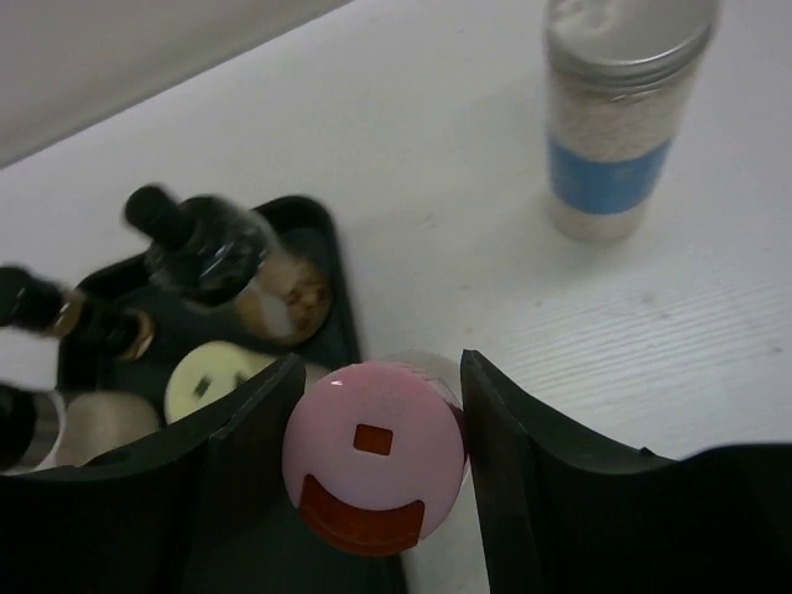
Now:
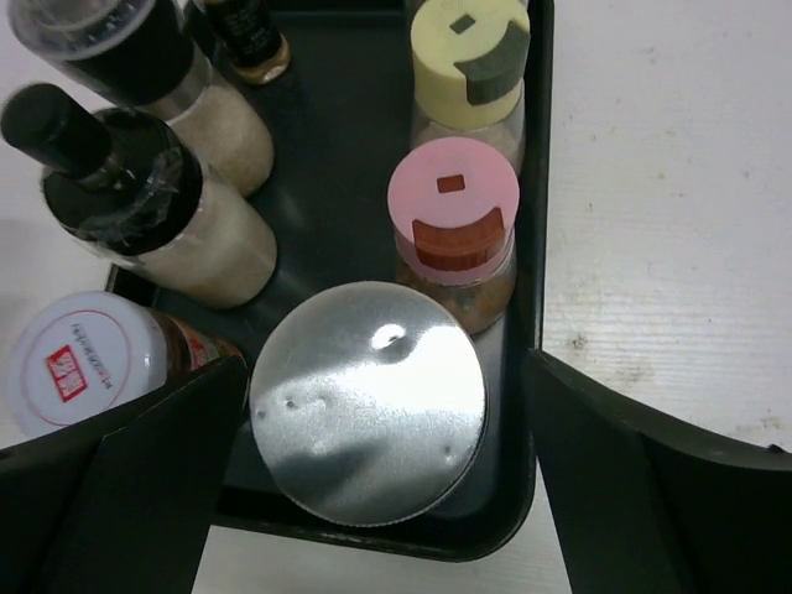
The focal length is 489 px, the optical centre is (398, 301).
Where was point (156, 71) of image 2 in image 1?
[5, 448]
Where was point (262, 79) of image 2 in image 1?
[137, 355]
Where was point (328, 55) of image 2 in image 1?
[184, 312]
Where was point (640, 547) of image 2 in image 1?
on the gripper
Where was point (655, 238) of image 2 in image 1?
hidden
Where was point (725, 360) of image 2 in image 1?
hidden
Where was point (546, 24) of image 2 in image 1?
[330, 237]
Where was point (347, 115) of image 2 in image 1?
hidden
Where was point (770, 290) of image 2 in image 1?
[587, 404]
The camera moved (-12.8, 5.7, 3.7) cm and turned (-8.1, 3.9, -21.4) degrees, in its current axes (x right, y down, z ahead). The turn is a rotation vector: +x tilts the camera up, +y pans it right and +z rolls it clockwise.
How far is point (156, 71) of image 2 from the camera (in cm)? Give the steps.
Match in image 1: (5, 448)
Lens distortion: small
Corrected for the turn = (5, 448) rotated by (8.1, -3.9, 21.4) degrees = (-63, 218)
Shift in x = -63 - 156 = -219 px
Pixels from centre = -63 - 398 = -461 px
Depth = (focal length · move right - pixels from centre · move ahead) / shift = (489 · (-12.8) - (-461) · 3.7) / (-219) = (-6259.2 - (-1705.7)) / (-219) = -4553.5 / (-219) = 20.8 cm
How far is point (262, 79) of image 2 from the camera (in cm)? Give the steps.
Match in image 1: (137, 355)
Lens distortion: small
Corrected for the turn = (137, 355) rotated by (8.1, -3.9, 21.4) degrees = (102, 178)
Shift in x = 102 - 262 = -160 px
Pixels from centre = 102 - 398 = -296 px
Depth = (focal length · move right - pixels from centre · move ahead) / shift = (489 · (-12.8) - (-296) · 3.7) / (-160) = (-6259.2 - (-1095.2)) / (-160) = -5164 / (-160) = 32.3 cm
